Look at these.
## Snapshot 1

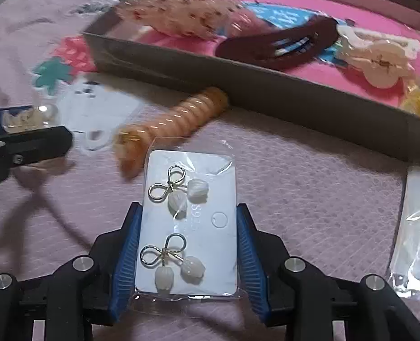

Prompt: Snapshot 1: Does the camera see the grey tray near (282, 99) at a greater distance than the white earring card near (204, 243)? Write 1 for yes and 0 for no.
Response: 1

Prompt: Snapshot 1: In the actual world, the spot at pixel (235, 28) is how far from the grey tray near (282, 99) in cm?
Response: 7.6 cm

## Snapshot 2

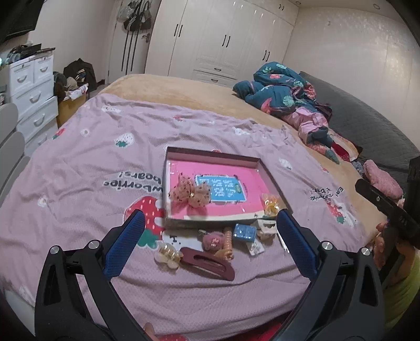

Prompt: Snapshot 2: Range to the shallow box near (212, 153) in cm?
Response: 46.9 cm

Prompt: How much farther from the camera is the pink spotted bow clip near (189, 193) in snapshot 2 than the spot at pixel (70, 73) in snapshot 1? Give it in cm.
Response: 12.3 cm

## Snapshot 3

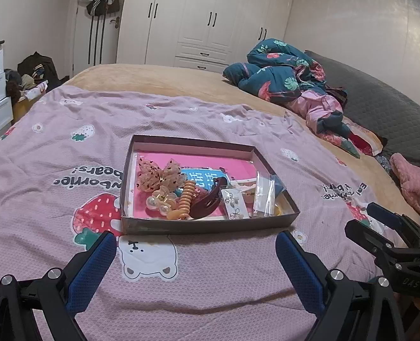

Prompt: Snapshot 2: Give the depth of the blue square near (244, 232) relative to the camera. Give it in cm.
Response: 28.0 cm

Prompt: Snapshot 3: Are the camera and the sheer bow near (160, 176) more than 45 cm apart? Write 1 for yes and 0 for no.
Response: 0

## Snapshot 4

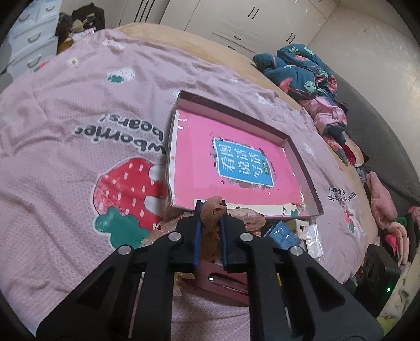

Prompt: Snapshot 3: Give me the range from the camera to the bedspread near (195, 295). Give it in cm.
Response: 20.1 cm

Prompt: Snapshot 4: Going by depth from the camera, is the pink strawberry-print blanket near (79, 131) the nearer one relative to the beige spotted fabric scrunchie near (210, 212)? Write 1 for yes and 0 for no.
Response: 0

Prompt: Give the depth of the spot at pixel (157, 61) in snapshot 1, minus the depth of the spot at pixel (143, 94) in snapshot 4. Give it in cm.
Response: -8.3 cm

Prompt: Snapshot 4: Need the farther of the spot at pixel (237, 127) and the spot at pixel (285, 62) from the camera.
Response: the spot at pixel (285, 62)

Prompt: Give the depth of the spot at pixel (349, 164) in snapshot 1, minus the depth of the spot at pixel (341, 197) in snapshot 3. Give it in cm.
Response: -32.9 cm

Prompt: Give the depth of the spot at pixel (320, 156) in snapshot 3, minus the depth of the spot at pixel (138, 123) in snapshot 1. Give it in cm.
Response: 46.2 cm

